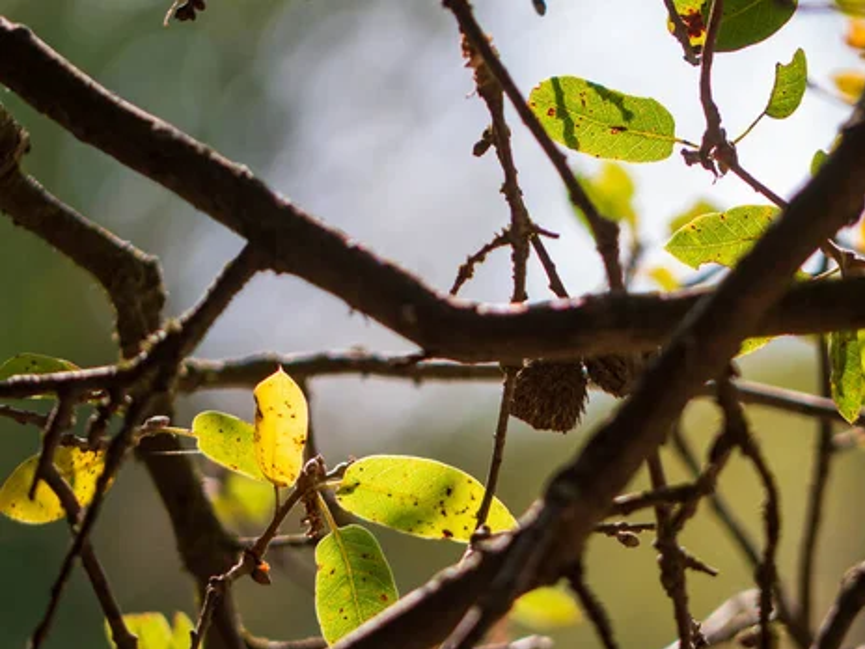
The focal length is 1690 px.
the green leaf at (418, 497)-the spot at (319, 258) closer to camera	spot at (319, 258)
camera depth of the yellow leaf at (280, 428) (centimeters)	41.6
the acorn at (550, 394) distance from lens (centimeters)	45.5
